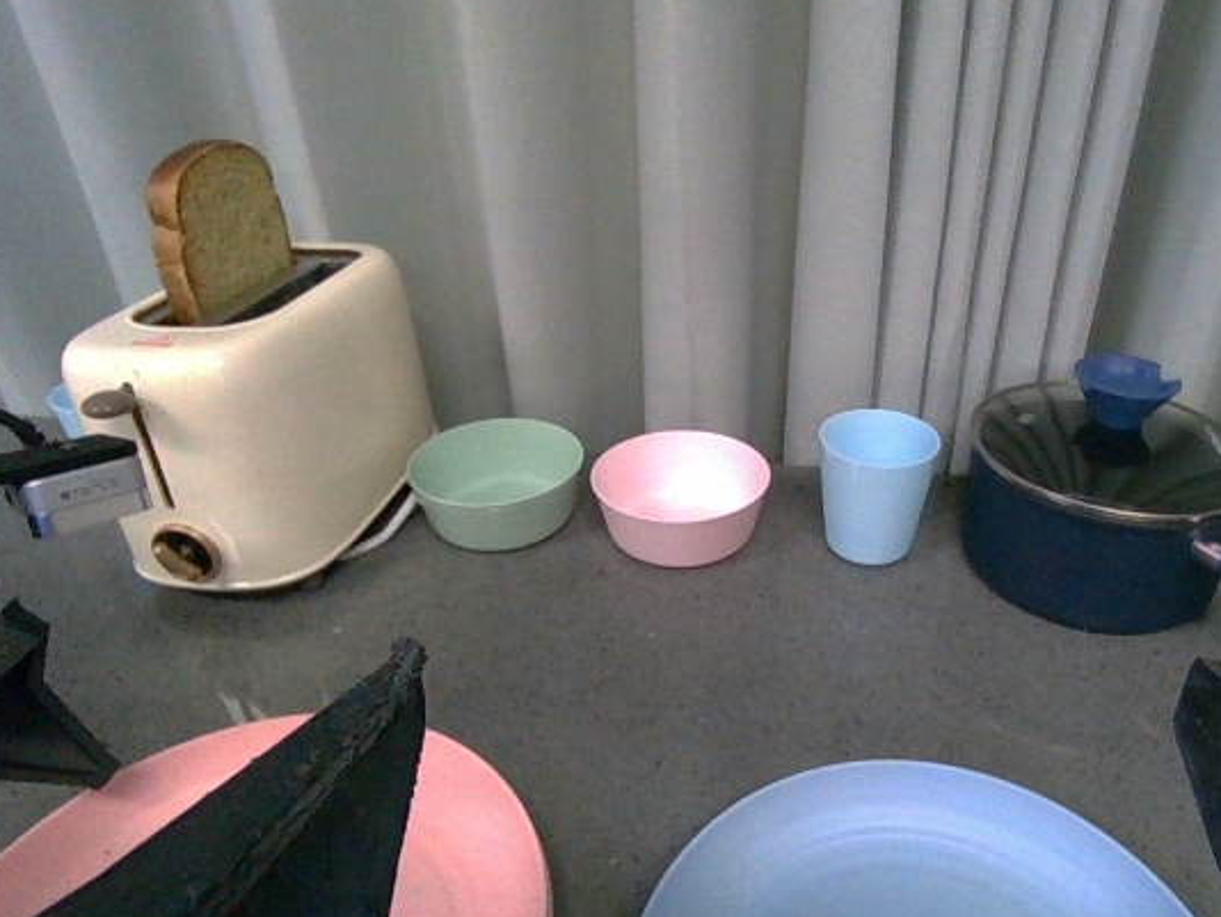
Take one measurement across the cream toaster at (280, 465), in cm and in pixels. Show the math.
Real size: about 15.3 cm
Opposite edges: (228, 319), (319, 571)
Apparent size = sqrt((319 - 228)^2 + (571 - 319)^2) = 268 px
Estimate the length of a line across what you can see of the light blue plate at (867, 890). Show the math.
Real size: about 20.1 cm
Opposite edges: (657, 889), (1169, 889)
Apparent size = 1169 - 657 = 512 px
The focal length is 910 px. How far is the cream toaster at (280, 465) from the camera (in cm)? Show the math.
Distance = focal length * real size / apparent size = 910 * 15.3 / 268 = 52.0 cm
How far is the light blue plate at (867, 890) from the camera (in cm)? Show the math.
Distance = focal length * real size / apparent size = 910 * 20.1 / 512 = 35.7 cm
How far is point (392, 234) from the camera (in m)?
0.657
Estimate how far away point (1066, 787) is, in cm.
43.1
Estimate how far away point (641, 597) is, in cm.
55.1
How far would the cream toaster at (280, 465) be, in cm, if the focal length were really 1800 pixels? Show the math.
Distance = focal length * real size / apparent size = 1800 * 15.3 / 268 = 102.8 cm
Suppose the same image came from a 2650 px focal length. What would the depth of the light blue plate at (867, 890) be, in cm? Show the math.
Distance = focal length * real size / apparent size = 2650 * 20.1 / 512 = 104.0 cm
